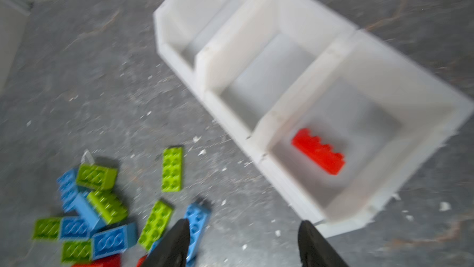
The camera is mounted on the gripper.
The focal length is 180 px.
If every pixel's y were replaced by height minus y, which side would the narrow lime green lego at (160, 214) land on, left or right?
Left
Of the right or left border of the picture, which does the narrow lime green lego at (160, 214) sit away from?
Right
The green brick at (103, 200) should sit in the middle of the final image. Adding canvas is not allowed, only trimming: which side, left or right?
Right
